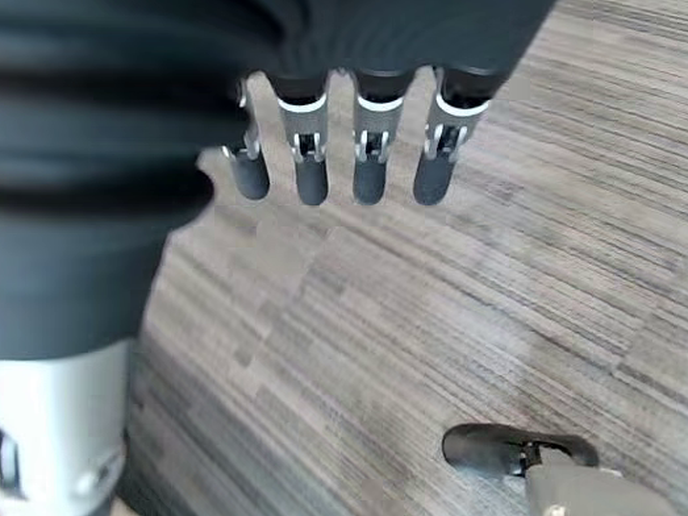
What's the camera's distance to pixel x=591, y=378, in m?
0.523
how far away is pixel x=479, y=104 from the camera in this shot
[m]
0.123
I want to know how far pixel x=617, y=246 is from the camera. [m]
0.540
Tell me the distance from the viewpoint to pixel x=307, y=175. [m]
0.169
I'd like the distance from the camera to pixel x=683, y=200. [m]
0.526
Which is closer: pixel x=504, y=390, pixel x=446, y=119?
pixel x=446, y=119
